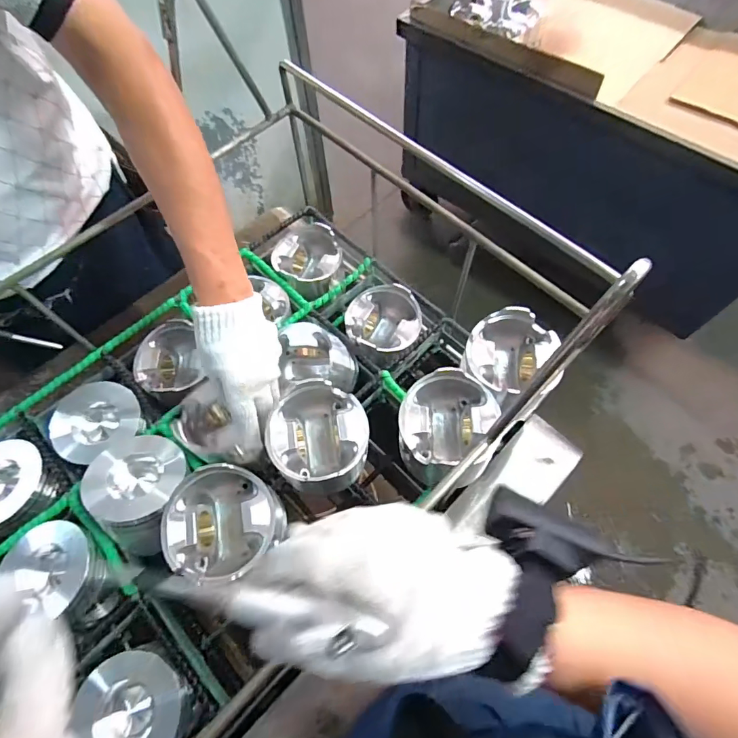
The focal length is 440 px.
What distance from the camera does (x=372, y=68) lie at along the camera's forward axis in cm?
238.7

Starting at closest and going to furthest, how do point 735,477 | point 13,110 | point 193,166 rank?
point 193,166 < point 13,110 < point 735,477

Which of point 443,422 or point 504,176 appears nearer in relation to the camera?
point 443,422

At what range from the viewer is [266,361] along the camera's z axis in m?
0.50

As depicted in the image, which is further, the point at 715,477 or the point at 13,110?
the point at 715,477

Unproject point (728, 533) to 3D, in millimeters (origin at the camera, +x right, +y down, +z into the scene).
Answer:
(1014, 464, 1238)

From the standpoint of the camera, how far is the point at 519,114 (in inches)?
48.56

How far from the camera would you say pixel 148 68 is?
15.50 inches

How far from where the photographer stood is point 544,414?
4.851ft

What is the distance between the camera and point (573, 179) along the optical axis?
1.25 meters

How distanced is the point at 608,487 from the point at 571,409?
0.27 meters

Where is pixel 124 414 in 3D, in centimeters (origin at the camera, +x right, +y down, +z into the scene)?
(-33.5, 6.2, 60.0)

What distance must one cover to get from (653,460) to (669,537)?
221 millimetres

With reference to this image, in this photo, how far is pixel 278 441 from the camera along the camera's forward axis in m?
0.48

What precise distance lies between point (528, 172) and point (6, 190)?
1.28 meters

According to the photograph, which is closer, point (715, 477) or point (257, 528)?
point (257, 528)

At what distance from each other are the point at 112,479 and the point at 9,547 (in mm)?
151

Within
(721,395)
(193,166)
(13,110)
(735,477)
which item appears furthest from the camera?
(721,395)

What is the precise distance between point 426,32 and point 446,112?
215 mm

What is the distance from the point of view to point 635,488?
1367 mm

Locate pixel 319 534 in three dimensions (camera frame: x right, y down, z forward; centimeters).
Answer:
(-2.9, 9.5, 25.2)

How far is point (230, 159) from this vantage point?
49.09 inches

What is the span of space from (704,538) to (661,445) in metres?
0.28
